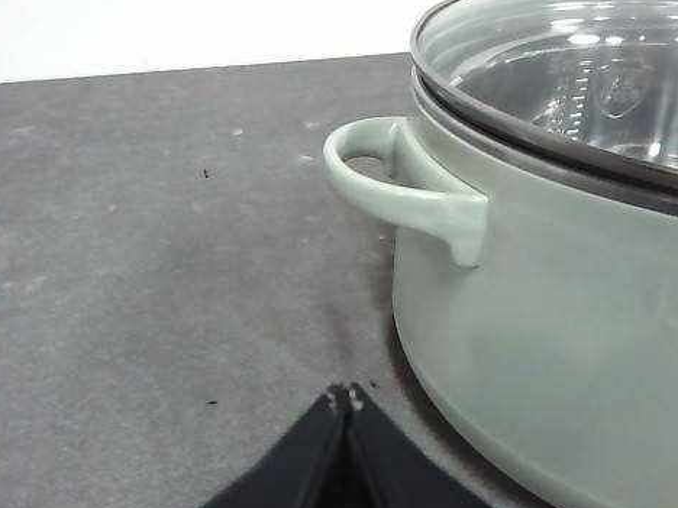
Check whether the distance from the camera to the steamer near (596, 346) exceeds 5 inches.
Yes.
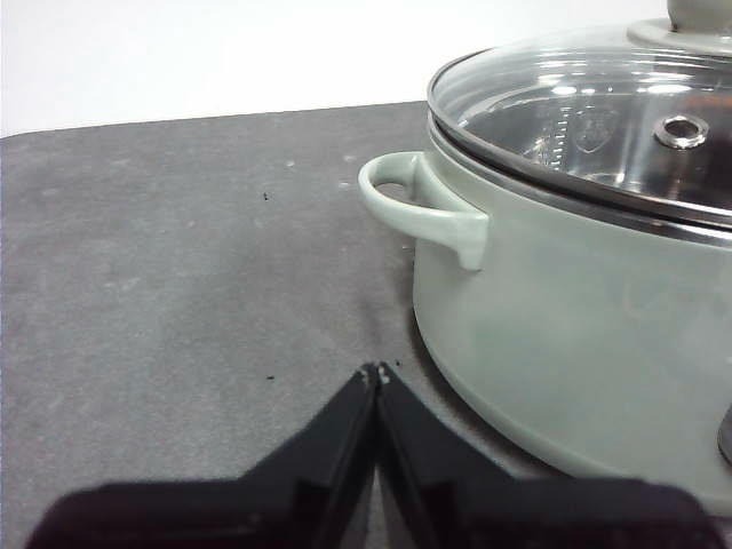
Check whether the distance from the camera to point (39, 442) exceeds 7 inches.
Yes.
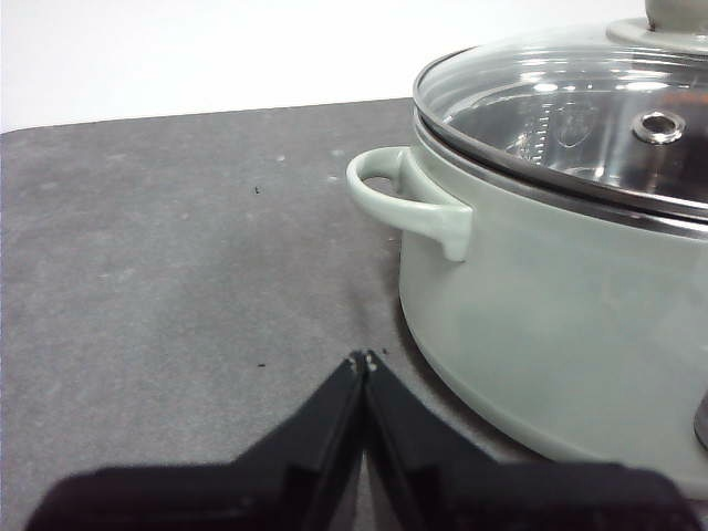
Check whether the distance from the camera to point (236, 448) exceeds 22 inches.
No.
